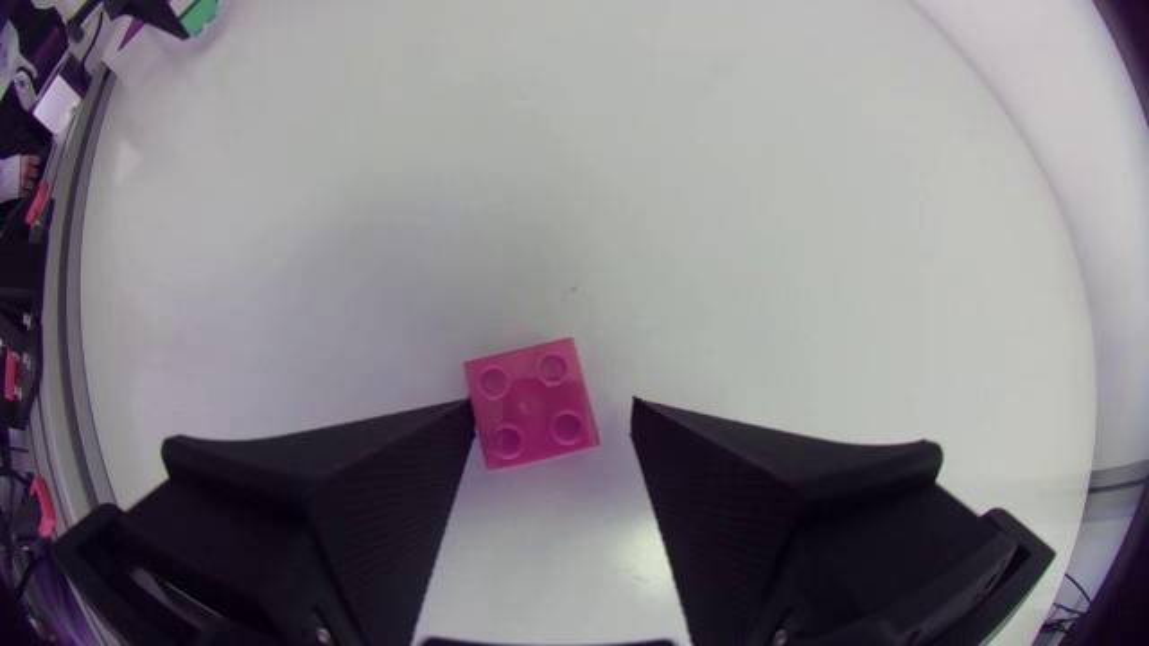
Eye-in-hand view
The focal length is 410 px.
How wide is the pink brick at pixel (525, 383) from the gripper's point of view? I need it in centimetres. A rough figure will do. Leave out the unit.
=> 3
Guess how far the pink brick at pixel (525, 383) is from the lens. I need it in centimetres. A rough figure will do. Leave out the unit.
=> 11
